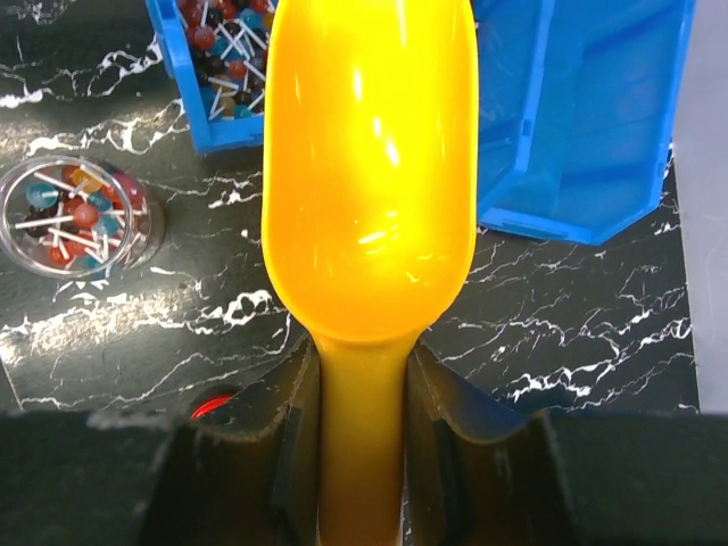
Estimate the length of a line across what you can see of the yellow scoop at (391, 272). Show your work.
Real span ≈ 5.4 cm
Edges: (267, 270), (465, 274)
Apparent span = √((465 − 267)² + (274 − 270)²) = 198 px
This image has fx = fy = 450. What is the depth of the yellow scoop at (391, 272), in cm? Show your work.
Depth = focal length × real span ÷ apparent span = 450 × 5.4 ÷ 198 = 12.3 cm
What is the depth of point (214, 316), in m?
0.38
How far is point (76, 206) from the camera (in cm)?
27.1
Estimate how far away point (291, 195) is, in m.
0.13
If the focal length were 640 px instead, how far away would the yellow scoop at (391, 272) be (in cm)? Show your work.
Depth = focal length × real span ÷ apparent span = 640 × 5.4 ÷ 198 = 17.5 cm
